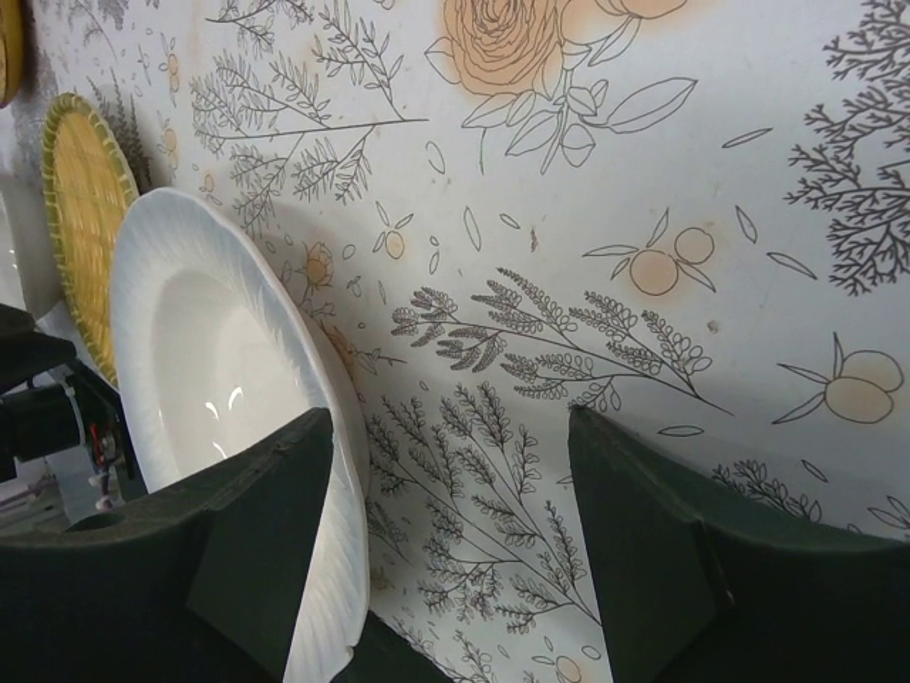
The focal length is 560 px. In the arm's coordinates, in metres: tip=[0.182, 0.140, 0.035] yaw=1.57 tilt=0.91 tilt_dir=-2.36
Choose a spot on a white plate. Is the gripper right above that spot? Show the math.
White plate: at (216, 352)
Spot straight below the gripper: (509, 394)
Gap right in the picture: about -0.170 m
Gap up in the picture: about -0.018 m, ignoring height (the point only appears above the landing spot because of the viewpoint)
Picture right, in the arm's axes = (cos(yaw), sin(yaw)) = (cos(1.57), sin(1.57)) = (0.001, 1.000)
Picture up, in the arm's axes = (-sin(yaw), cos(yaw)) = (-1.000, 0.001)
Move = gap right * picture right + gap up * picture up = -0.170 * (0.001, 1.000) + (-0.018) * (-1.000, 0.001) = (0.018, -0.170) m
New position = tip + move = (0.182, 0.140) + (0.018, -0.170) = (0.200, -0.030) m
Length of the move = sqrt(0.018^2 + (-0.170)^2) = 0.171 m
Lined up (within 0.02 m)? 0.171 >= 0.02, so no
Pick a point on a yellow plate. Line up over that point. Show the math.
Yellow plate: at (90, 185)
Spot straight below the gripper: (509, 394)
Gap right in the picture: about -0.316 m
Gap up in the picture: about 0.062 m
Picture right, in the arm's axes = (cos(yaw), sin(yaw)) = (cos(1.57), sin(1.57)) = (0.001, 1.000)
Picture up, in the arm's axes = (-sin(yaw), cos(yaw)) = (-1.000, 0.001)
Move = gap right * picture right + gap up * picture up = -0.316 * (0.001, 1.000) + 0.062 * (-1.000, 0.001) = (-0.062, -0.316) m
New position = tip + move = (0.182, 0.140) + (-0.062, -0.316) = (0.120, -0.176) m
Length of the move = sqrt((-0.062)^2 + (-0.316)^2) = 0.322 m
Lined up before moving (within 0.02 m)? 0.322 >= 0.02, so no
